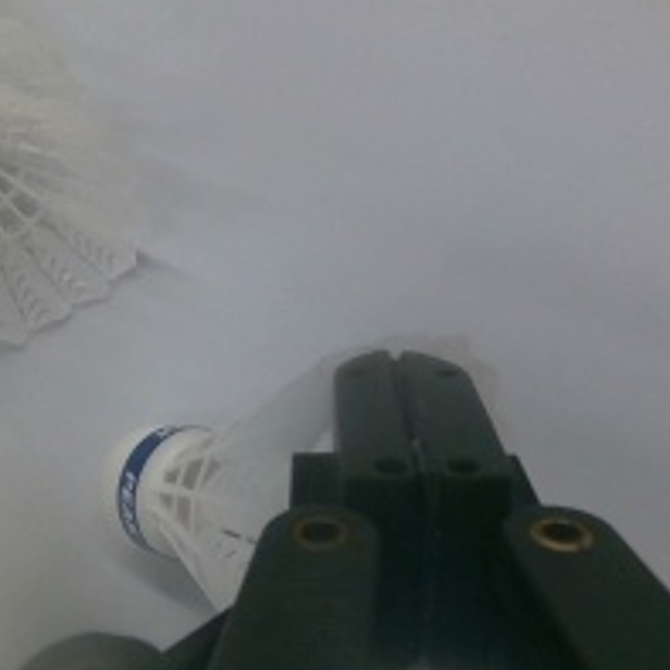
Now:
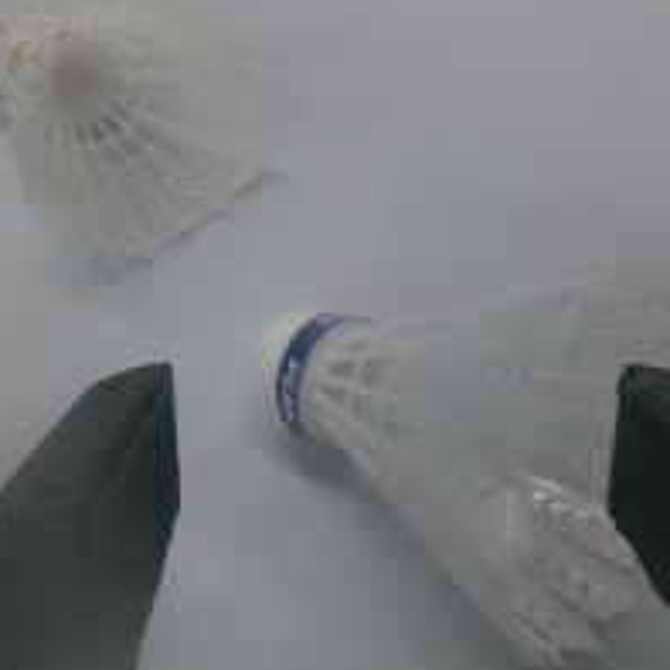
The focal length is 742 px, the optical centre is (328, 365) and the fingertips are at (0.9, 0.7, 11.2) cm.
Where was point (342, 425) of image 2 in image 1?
[172, 532]
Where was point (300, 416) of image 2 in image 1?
[140, 528]
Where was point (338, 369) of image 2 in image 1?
[170, 476]
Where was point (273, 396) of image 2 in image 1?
[117, 511]
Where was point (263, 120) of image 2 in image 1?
[145, 202]
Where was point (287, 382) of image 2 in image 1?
[126, 495]
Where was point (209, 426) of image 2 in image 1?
[71, 539]
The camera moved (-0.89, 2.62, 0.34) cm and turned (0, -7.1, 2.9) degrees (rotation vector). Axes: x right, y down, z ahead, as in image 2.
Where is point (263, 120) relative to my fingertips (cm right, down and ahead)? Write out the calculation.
Same point in image 1: (145, 202)
Lens distortion: small
With the camera's turn undone = (145, 202) rotated by (0, 7.1, -2.9) degrees = (232, 213)
Shift in y = 213 - 120 = 93 px
Pixels from centre = 213 - 365 = -152 px
Depth = (focal length · move down - pixels from centre · move ahead) / shift = (742 · 2.62 - (-152) · 0.34) / 93 = (1944.04 - (-51.68)) / 93 = 1995.72 / 93 = 21.5 cm
Right of the camera = (x - centre x) · depth / focal length = (263 - 328) · 21.5 / 742 = -1.9 cm
Down from the camera = (y - centre y) · depth / focal length = (120 - 365) · 21.5 / 742 = -7.1 cm
From the fingertips = (right, down, depth) - fingertips = (-1.9, -7.1, 21.5) - (0.9, 0.7, 11.2) = (-2.8, -7.8, 10.3) cm
Between the fingers? no
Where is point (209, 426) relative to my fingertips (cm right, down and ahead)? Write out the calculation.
Same point in image 1: (71, 539)
Lens distortion: small
With the camera's turn undone = (71, 539) rotated by (0, 7.1, -2.9) degrees = (179, 543)
Shift in y = 543 - 426 = 117 px
Pixels from centre = 543 - 365 = 178 px
Depth = (focal length · move down - pixels from centre · move ahead) / shift = (742 · 2.62 - 178 · 0.34) / 117 = (1944.04 - 60.52) / 117 = 1883.52 / 117 = 16.1 cm
Right of the camera = (x - centre x) · depth / focal length = (209 - 328) · 16.1 / 742 = -2.6 cm
Down from the camera = (y - centre y) · depth / focal length = (426 - 365) · 16.1 / 742 = 1.3 cm
From the fingertips = (right, down, depth) - fingertips = (-2.6, 1.3, 16.1) - (0.9, 0.7, 11.2) = (-3.5, 0.6, 4.9) cm
Between the fingers? no
